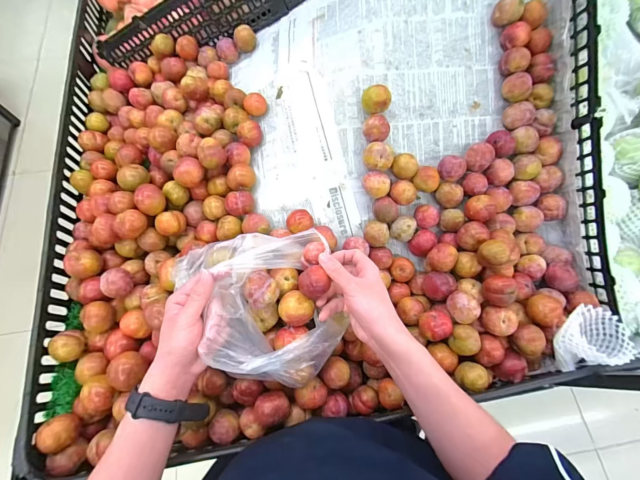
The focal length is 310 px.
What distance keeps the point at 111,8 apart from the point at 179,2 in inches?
12.36

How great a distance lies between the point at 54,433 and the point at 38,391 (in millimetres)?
69

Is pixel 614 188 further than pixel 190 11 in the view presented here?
No

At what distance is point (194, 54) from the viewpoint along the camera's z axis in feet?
2.08

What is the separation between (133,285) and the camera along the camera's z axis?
0.49 meters

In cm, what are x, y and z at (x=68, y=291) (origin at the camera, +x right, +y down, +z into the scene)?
(-40.1, 8.3, 50.1)

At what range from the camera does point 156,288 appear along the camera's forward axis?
18.37 inches

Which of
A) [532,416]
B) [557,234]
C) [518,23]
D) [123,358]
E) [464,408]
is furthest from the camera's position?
[532,416]

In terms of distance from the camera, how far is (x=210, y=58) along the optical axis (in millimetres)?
638

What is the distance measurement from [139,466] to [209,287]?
7.48 inches

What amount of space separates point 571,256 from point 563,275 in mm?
65

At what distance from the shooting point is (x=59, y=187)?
21.11 inches

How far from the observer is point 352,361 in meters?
0.49

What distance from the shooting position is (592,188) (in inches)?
18.51

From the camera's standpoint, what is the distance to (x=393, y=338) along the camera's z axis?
1.166ft

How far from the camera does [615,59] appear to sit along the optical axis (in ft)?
1.85

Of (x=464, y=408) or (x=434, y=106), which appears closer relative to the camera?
(x=464, y=408)

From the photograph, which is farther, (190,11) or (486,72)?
(190,11)

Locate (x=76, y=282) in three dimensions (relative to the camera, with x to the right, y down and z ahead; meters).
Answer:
(-0.392, 0.068, 0.503)

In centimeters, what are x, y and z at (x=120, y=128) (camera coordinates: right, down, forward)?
(-39.7, -22.2, 62.5)

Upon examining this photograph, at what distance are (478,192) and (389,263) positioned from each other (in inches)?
7.35

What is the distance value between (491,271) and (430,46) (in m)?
0.38

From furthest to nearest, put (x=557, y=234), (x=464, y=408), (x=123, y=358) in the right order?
(x=557, y=234), (x=123, y=358), (x=464, y=408)
